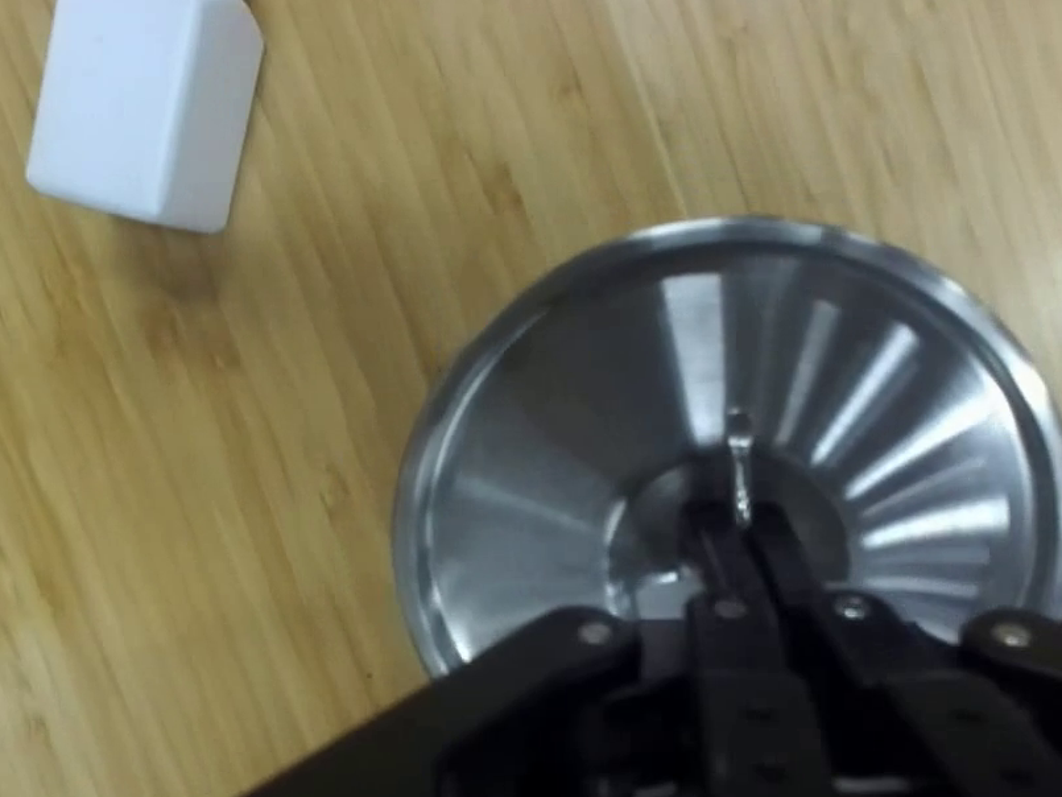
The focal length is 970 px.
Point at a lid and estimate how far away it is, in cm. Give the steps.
Location: (699, 366)
Edge pixels: (406, 457), (1060, 419)
Apparent size = √((1060 - 406)² + (457 - 419)²) = 655 px
Real size ≈ 11.7 cm
Distance from the camera = focal length · real size / apparent size = 970 · 11.7 / 655 = 17.3 cm
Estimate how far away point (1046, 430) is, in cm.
16.9
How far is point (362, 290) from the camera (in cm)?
26.3
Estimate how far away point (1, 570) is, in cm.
29.1
